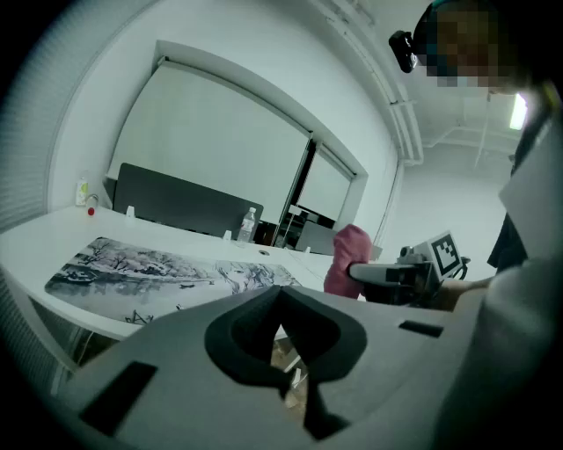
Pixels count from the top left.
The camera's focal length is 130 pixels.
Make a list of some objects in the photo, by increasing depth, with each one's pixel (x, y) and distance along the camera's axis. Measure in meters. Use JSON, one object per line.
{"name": "clear plastic water bottle", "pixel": [248, 222], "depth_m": 0.691}
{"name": "dark gray desk divider", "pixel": [319, 238], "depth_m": 1.107}
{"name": "white roller blind", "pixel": [325, 191], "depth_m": 1.374}

